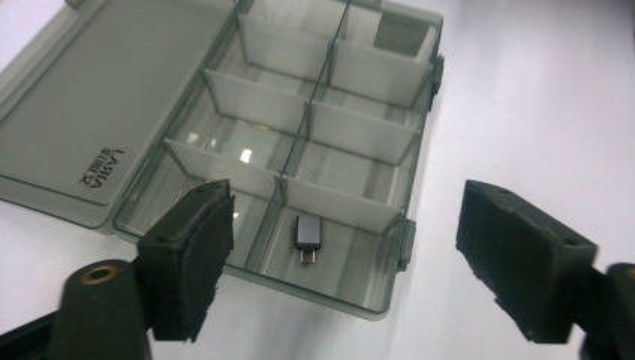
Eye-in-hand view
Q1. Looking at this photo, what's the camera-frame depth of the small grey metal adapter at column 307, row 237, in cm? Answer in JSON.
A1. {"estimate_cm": 18.5}

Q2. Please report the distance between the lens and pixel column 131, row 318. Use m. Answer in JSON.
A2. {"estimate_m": 0.053}

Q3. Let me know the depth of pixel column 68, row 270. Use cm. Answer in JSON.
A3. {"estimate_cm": 17.9}

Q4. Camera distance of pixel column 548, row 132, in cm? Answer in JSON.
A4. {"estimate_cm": 23.8}

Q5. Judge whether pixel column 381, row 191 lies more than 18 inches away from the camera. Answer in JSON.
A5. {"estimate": false}

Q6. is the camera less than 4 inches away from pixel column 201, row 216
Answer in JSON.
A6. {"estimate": true}

